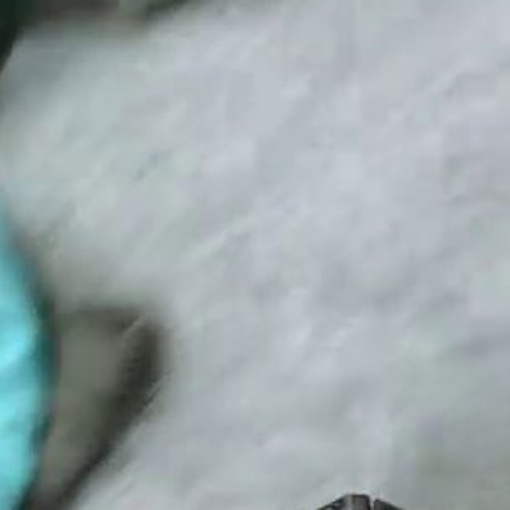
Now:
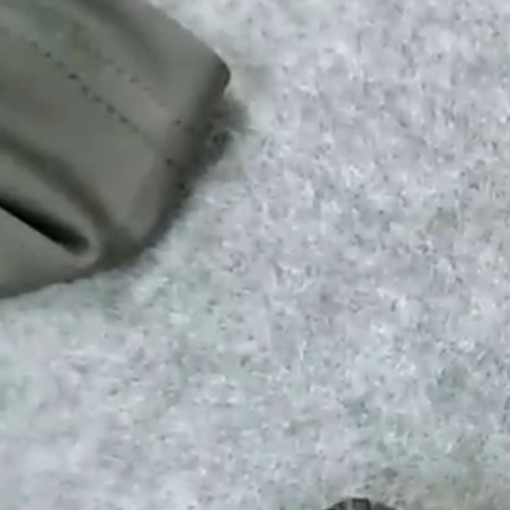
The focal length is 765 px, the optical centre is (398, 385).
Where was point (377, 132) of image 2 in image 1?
out of view
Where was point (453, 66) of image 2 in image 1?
out of view
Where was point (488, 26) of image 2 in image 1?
out of view
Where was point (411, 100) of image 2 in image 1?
out of view
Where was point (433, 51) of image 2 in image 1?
out of view
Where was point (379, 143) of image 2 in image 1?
out of view
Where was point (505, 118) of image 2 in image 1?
out of view
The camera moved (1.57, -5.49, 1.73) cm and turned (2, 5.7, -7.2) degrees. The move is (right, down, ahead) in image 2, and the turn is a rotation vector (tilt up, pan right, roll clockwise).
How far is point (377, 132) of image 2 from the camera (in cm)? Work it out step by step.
Match in image 1: out of view, so can't triangulate
Depth: about 13.6 cm
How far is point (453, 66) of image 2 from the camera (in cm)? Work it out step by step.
Match in image 1: out of view, so can't triangulate
Depth: about 13.8 cm
